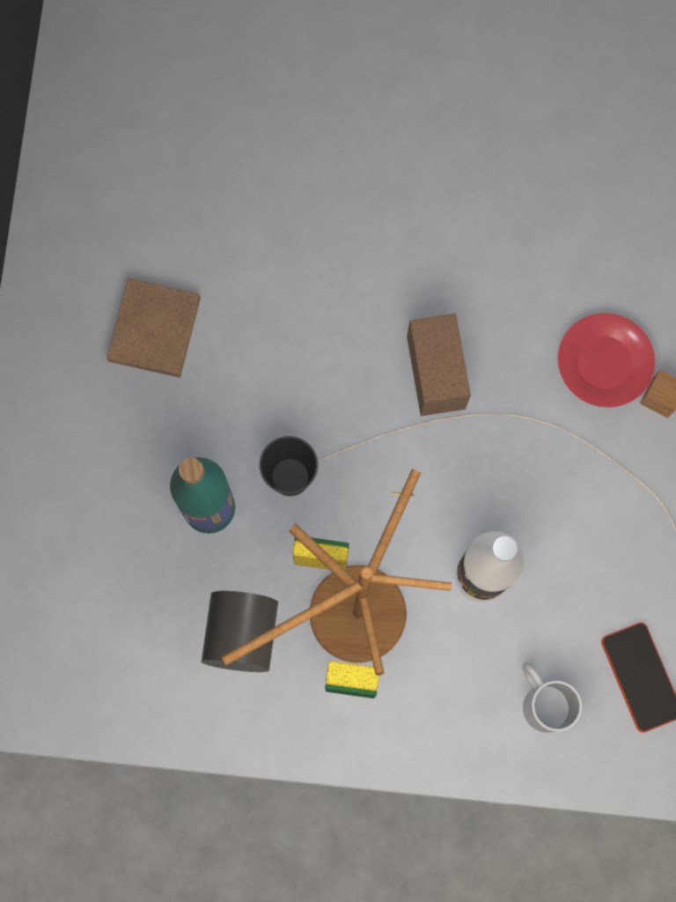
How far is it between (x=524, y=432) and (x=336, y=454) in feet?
0.907

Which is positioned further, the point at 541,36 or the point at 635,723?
the point at 541,36

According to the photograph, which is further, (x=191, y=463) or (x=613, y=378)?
(x=613, y=378)

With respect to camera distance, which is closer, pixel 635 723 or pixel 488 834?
pixel 635 723

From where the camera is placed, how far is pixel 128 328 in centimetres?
224.0

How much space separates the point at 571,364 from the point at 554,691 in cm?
47.6

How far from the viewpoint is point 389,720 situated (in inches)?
84.79

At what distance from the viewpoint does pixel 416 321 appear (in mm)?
2175

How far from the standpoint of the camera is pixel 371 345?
2.260m

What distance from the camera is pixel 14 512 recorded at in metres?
2.208

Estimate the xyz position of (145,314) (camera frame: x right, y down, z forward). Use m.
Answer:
(-0.282, -0.201, 2.244)

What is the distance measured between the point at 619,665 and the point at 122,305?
886 millimetres

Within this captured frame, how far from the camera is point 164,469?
2222 mm

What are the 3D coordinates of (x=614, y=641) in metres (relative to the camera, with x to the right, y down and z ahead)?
(0.393, 0.271, 2.169)

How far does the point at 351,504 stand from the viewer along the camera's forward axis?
221.3 cm

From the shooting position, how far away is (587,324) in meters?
2.254

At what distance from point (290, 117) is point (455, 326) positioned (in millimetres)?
436
